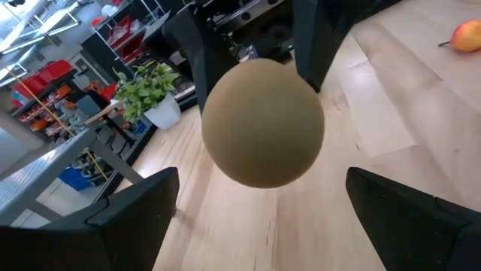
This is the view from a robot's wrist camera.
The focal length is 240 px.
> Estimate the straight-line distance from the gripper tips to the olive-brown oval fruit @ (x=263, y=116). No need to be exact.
approx 4 cm
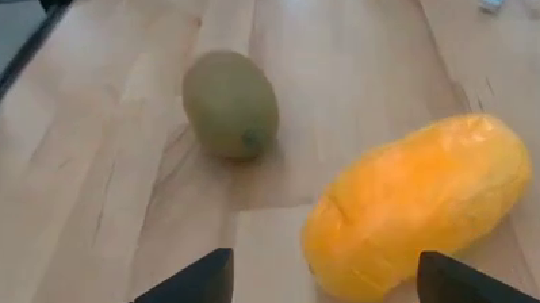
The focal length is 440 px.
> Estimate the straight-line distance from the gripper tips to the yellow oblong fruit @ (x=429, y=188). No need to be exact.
approx 7 cm
